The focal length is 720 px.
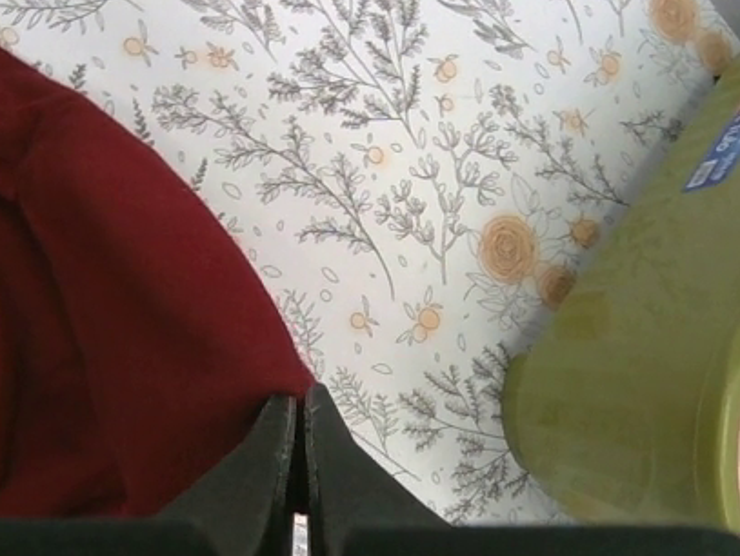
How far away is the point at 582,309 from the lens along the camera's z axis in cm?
38.2

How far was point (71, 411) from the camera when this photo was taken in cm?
29.4

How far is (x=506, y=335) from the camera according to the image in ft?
1.370

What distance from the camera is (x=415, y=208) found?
1.306ft

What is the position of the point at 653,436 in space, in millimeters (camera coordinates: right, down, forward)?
(111, 63, 287)

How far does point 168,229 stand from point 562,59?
0.307 metres

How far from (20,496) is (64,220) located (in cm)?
12.5

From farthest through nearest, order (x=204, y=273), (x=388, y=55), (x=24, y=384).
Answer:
(x=388, y=55), (x=24, y=384), (x=204, y=273)

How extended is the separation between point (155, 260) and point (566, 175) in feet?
0.972

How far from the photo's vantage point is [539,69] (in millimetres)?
437

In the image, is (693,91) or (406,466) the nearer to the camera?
(406,466)

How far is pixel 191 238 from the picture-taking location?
22.0 cm

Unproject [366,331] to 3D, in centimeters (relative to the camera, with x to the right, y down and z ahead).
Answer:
(-0.3, 2.9, 38.2)

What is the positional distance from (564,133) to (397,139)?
11.2 centimetres

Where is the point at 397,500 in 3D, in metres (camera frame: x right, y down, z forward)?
(0.003, 0.027, 0.086)

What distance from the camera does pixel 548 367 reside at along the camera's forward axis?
37.2 centimetres

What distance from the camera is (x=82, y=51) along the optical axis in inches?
13.00

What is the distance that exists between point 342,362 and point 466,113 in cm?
15.8

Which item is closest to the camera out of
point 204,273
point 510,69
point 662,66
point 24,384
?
point 204,273

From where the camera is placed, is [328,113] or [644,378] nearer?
[644,378]

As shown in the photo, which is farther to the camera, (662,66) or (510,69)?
(662,66)

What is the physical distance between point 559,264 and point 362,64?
164 mm

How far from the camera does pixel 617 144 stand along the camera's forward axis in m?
0.458
